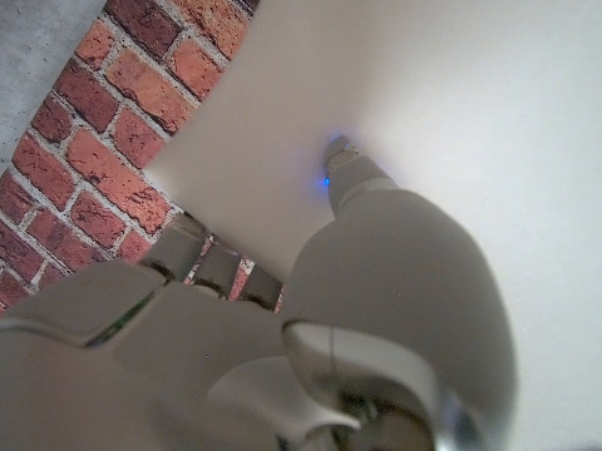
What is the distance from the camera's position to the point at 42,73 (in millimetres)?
459

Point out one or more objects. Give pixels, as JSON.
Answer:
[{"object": "foam", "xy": [522, 113]}]

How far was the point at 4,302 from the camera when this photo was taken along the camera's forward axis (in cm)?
44.4

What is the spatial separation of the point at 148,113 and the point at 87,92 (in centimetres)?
10.4

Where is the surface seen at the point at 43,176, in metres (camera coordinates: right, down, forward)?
(-0.425, -0.075, 0.424)

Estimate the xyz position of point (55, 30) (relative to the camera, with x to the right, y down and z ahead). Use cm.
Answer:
(-41.5, -30.4, 44.5)

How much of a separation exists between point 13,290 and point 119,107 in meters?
0.356

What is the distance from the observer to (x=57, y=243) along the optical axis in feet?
1.420

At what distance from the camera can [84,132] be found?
0.417 meters

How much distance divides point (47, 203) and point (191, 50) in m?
0.331

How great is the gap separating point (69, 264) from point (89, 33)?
340mm

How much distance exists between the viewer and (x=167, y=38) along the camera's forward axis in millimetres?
408

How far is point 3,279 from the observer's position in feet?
1.448

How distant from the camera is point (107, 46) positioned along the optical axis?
0.405 metres

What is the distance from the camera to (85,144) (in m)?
0.419
